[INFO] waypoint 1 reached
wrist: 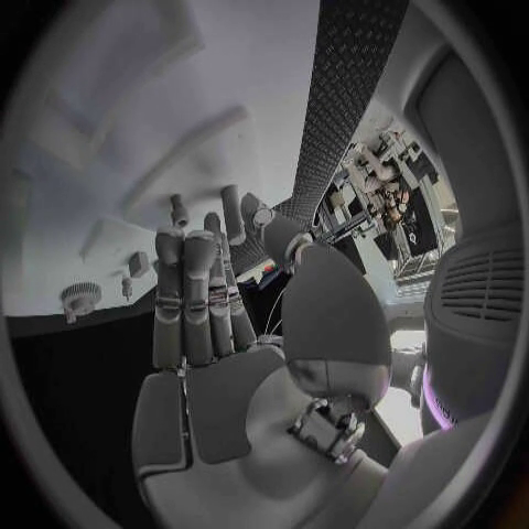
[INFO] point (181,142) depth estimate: 7.2 cm.
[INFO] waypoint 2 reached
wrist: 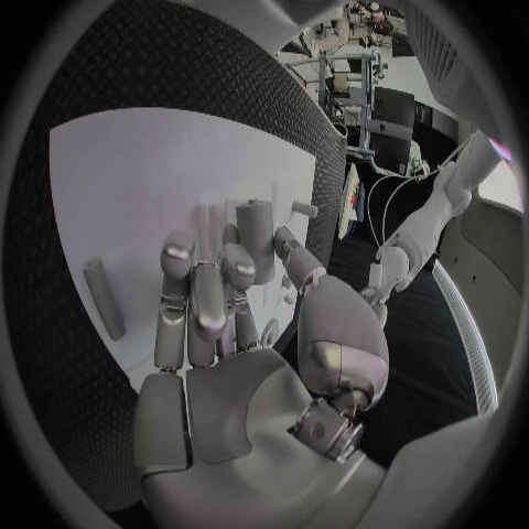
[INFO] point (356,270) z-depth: 184.1 cm.
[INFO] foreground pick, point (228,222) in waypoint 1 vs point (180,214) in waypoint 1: Point (180,214) in waypoint 1.
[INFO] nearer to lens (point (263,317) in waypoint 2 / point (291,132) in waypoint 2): Point (291,132) in waypoint 2.
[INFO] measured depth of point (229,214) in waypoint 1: 12.1 cm.
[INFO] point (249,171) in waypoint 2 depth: 15.9 cm.
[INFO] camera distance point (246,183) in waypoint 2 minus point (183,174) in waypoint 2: 5.6 cm.
